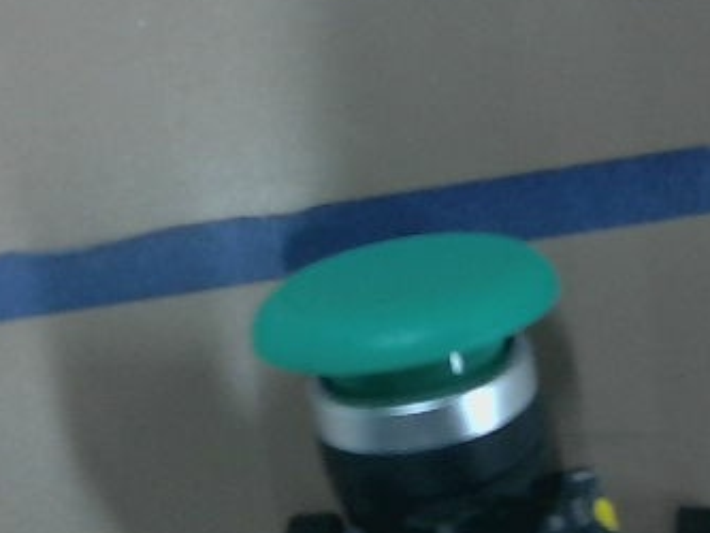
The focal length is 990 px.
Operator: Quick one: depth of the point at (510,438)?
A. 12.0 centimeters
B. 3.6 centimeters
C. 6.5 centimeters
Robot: A.
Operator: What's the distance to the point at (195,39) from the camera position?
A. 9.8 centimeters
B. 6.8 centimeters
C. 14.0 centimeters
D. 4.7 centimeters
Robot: C.
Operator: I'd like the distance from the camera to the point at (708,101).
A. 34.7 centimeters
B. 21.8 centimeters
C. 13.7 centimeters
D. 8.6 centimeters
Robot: C.
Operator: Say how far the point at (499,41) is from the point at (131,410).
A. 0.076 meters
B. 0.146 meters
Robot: A.
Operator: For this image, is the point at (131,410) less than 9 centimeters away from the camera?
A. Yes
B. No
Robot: B.
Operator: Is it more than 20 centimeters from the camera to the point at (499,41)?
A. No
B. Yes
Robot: A.
